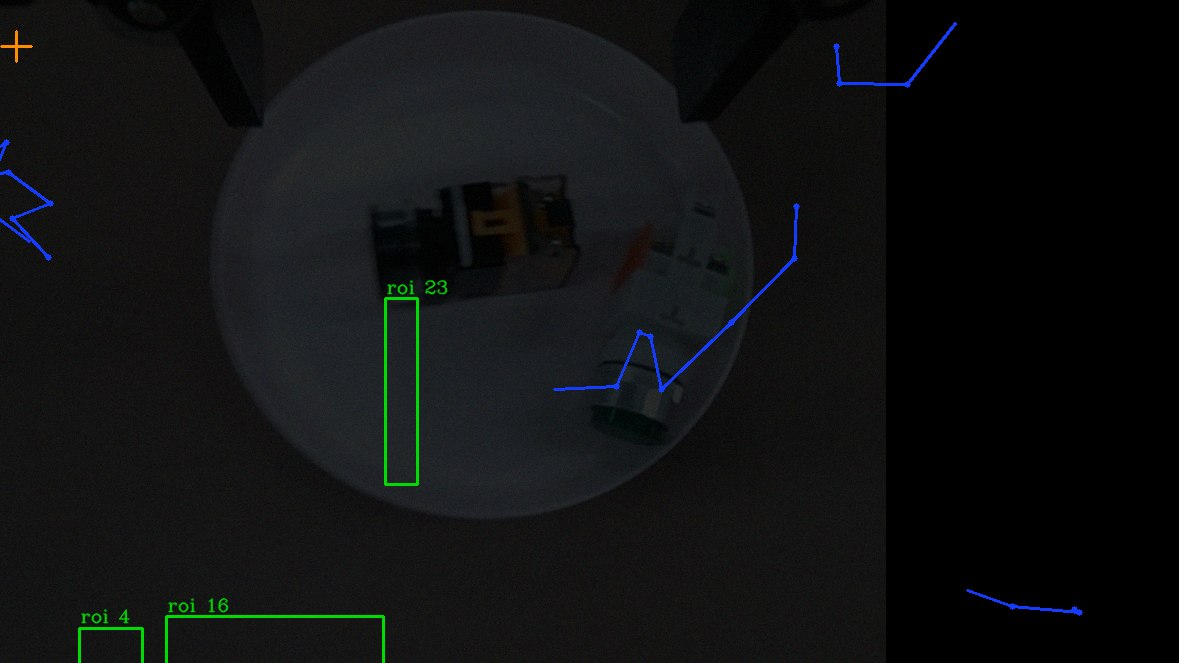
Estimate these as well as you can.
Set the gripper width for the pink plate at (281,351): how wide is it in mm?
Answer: 187 mm
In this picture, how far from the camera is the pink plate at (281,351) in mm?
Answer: 249 mm
